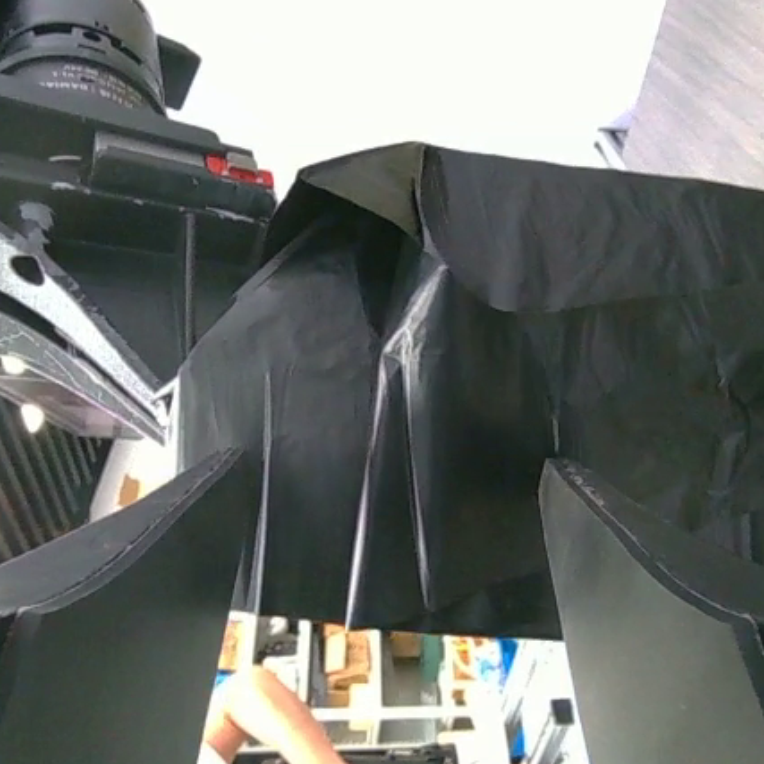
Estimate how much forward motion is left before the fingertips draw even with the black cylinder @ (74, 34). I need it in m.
0.142
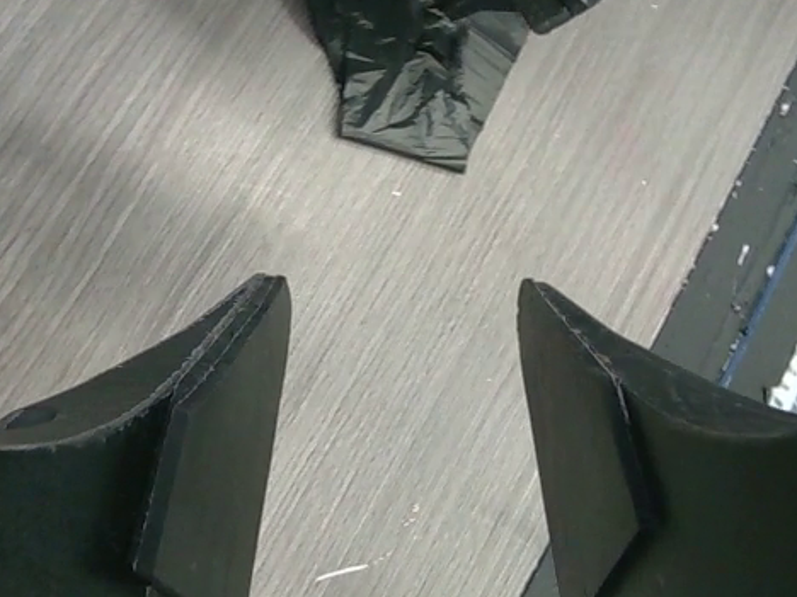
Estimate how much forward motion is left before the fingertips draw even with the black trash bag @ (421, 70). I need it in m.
0.152
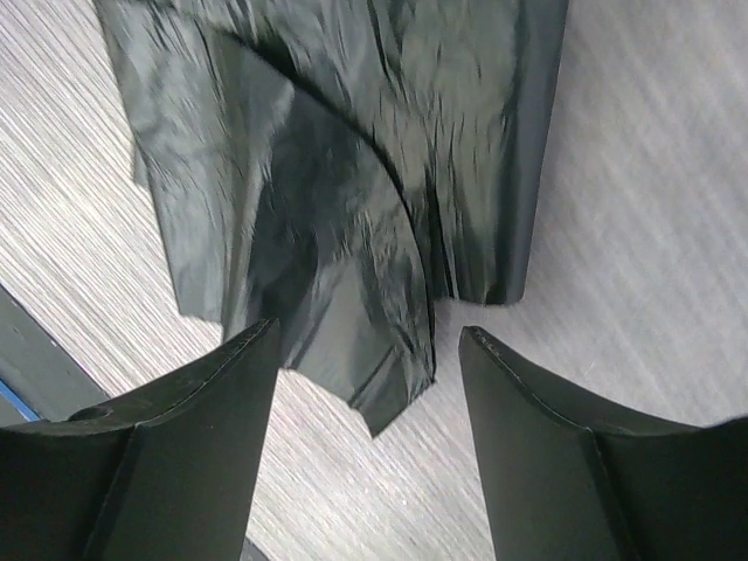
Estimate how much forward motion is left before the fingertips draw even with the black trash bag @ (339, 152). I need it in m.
0.041
